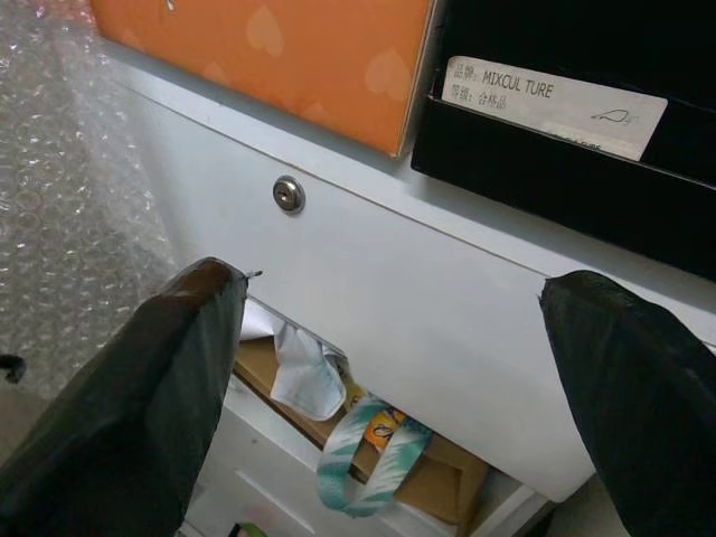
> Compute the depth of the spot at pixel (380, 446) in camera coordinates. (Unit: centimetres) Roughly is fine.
36 centimetres
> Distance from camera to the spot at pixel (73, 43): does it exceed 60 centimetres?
no
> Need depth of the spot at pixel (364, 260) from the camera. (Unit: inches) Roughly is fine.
10 inches
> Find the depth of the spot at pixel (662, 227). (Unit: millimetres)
153 millimetres
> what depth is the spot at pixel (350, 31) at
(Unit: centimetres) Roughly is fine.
18 centimetres
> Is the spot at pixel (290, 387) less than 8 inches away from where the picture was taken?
no
